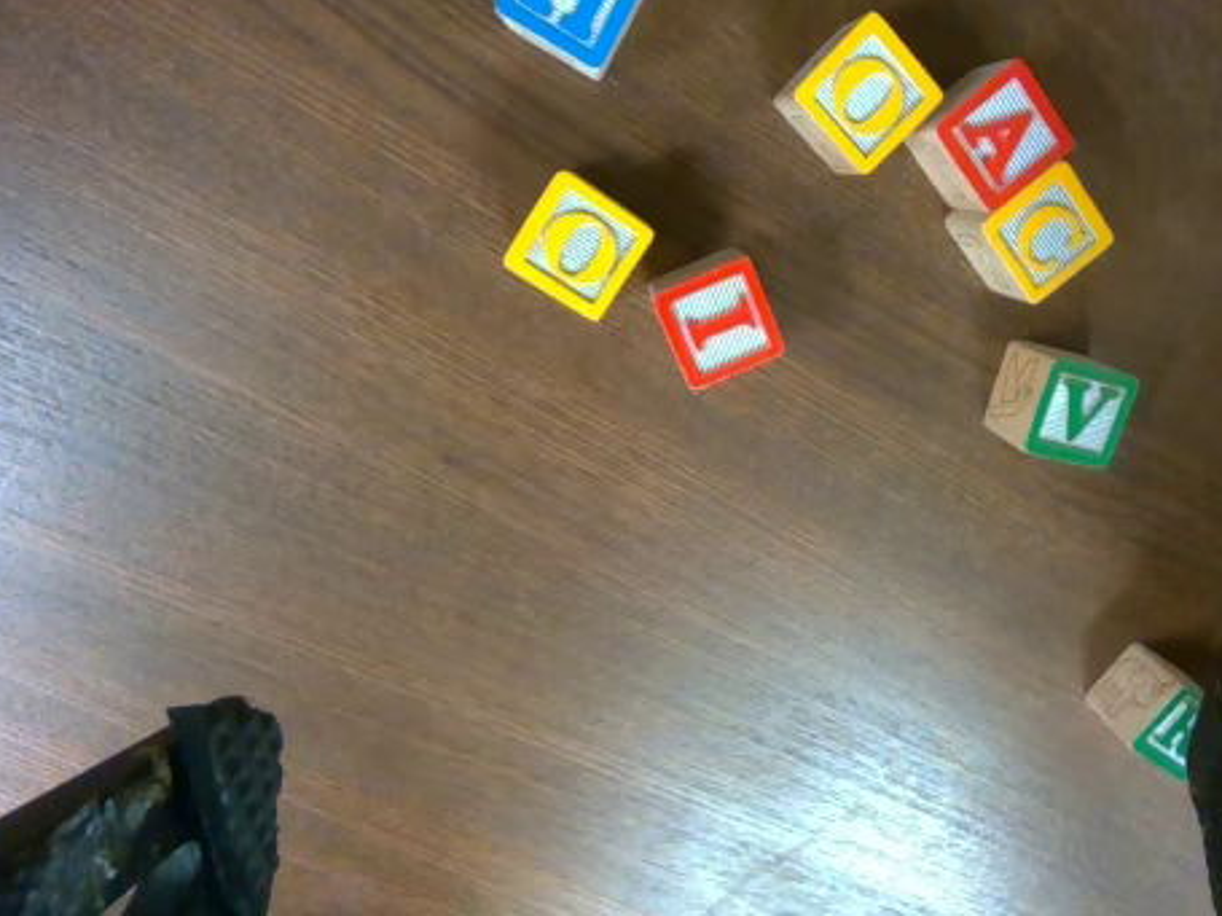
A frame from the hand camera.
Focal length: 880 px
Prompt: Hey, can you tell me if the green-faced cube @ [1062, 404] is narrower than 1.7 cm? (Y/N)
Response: N

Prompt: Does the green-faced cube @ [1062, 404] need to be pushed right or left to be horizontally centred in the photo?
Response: Left

